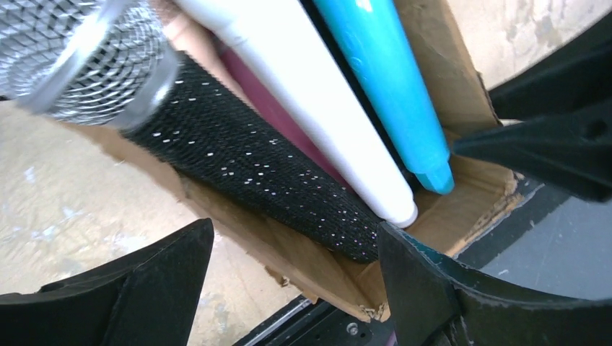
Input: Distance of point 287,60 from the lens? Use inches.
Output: 5.4
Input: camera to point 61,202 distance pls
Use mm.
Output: 242
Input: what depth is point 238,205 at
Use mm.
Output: 164
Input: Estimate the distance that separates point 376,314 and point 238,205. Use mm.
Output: 113
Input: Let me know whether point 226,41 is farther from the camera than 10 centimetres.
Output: yes
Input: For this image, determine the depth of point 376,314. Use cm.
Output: 19.7
